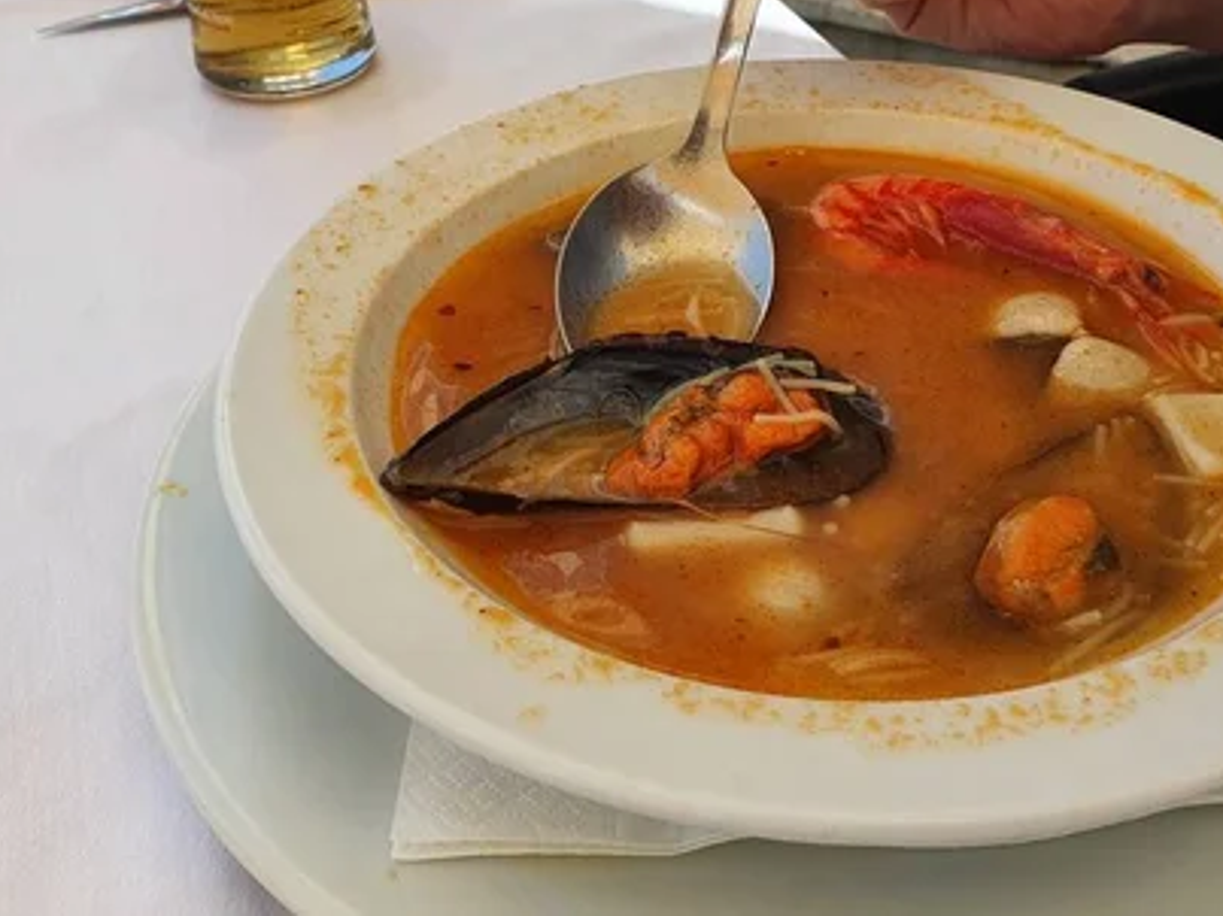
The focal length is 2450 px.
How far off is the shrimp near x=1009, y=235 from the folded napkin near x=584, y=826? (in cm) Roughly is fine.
~19 cm.

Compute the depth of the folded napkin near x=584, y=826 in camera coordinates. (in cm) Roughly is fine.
~39 cm.

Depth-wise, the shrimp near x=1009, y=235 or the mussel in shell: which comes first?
The mussel in shell.

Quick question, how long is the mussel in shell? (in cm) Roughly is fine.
~9 cm.

